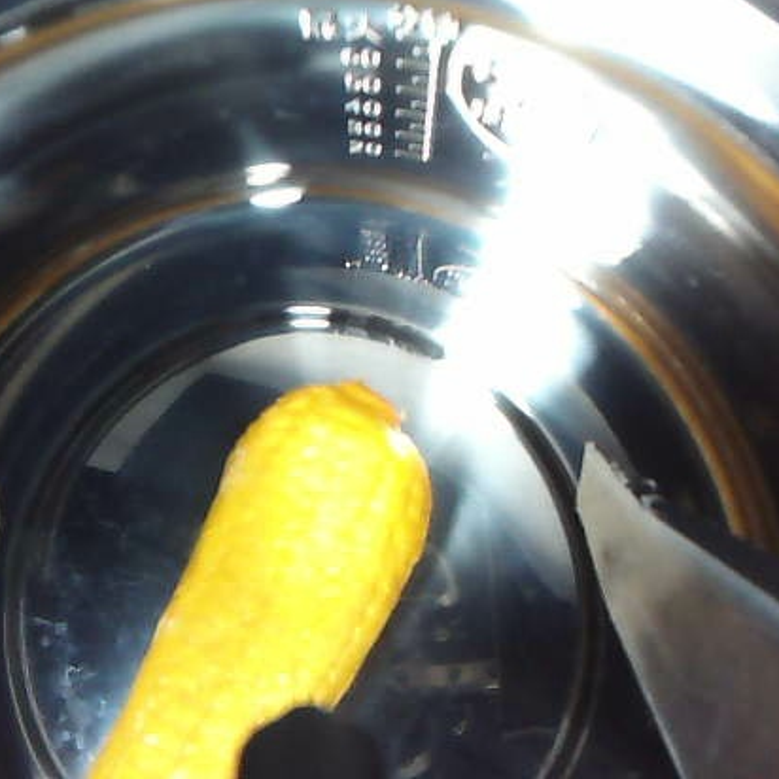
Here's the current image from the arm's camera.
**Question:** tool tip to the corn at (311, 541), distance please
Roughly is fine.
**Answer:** Around 2 cm to the corn at (311, 541).

